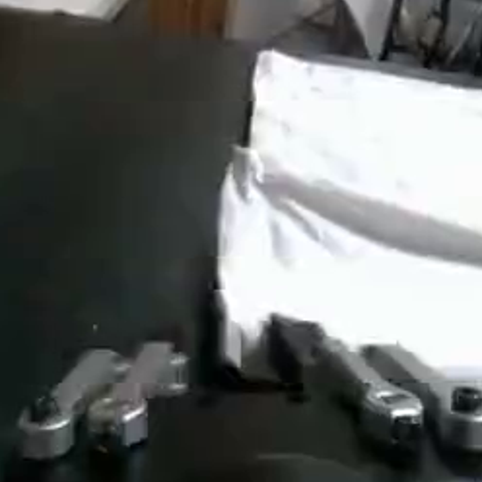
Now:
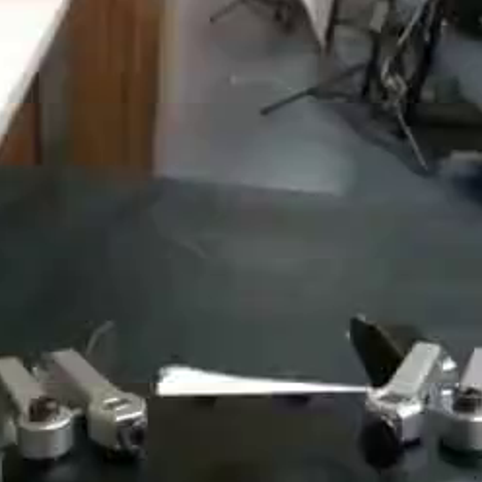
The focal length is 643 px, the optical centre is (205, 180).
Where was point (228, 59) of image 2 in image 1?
hidden
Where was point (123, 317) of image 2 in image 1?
[199, 91]
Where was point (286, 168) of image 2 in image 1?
hidden
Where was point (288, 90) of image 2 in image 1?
hidden
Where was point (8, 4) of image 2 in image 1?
out of view
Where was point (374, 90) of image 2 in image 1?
hidden
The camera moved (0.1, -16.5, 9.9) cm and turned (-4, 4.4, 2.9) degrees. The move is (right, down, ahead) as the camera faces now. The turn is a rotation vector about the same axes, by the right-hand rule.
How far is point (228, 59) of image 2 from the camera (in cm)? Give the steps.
In image 1: hidden, so can't triangulate
Depth ~ 303.6 cm
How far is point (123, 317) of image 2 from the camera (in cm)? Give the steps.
In image 1: (199, 91)
Lens distortion: small
Corrected for the turn = (199, 91) rotated by (4, -4.4, -2.9) degrees = (143, 46)
Disparity in y = 46 - 317 = -271 px
Pixels from centre = 46 - 180 = -134 px
Depth = (focal length * move down - pixels from centre * move ahead) / disparity = (643 * (-16.5) - (-134) * 9.9) / (-271) = (-10609.5 - (-1326.6)) / (-271) = -9282.9 / (-271) = 34.3 cm
